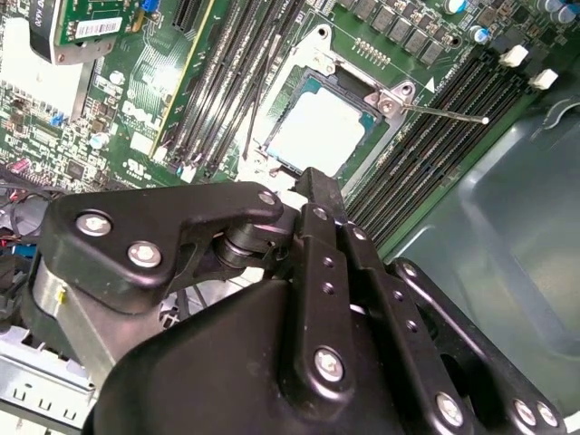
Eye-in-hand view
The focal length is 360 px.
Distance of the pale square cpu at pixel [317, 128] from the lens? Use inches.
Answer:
8.2 in
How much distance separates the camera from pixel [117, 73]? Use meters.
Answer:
0.211 m
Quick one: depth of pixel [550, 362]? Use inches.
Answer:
5.0 in
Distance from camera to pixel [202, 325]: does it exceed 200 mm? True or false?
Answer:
False
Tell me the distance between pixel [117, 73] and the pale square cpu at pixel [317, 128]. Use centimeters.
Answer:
12.3 cm
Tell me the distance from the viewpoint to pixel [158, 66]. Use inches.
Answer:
8.2 in
